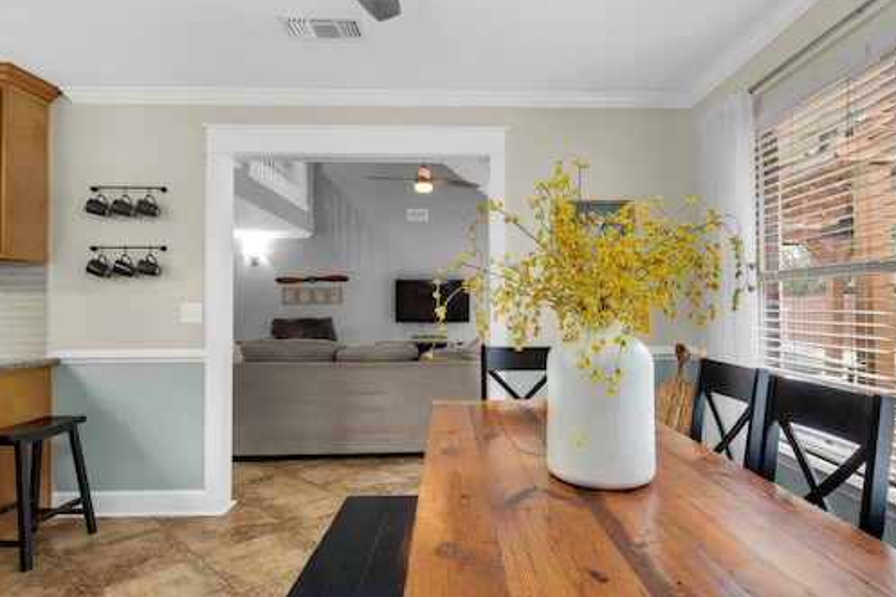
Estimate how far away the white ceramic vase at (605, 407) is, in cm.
107.1
